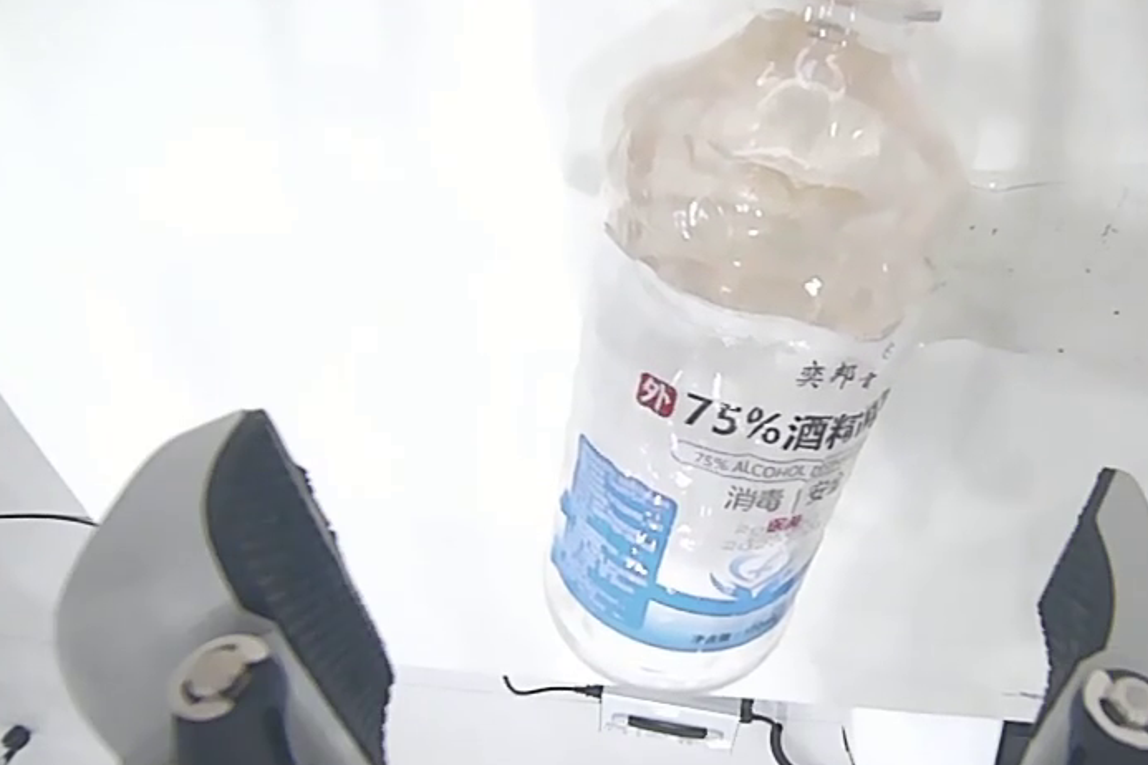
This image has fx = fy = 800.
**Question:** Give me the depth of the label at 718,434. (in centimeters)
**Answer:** Roughly 14.1 centimeters.

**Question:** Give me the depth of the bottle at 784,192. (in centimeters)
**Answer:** Roughly 12.5 centimeters.

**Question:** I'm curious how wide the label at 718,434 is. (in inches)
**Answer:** The label at 718,434: about 2.1 inches.

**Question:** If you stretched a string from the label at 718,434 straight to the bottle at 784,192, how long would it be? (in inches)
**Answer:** Somewhere around 1.7 inches.

